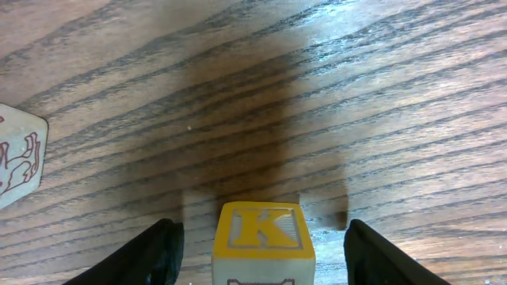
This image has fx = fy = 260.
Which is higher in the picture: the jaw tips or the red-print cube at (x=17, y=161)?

the red-print cube at (x=17, y=161)

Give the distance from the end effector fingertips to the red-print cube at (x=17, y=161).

3.3 inches

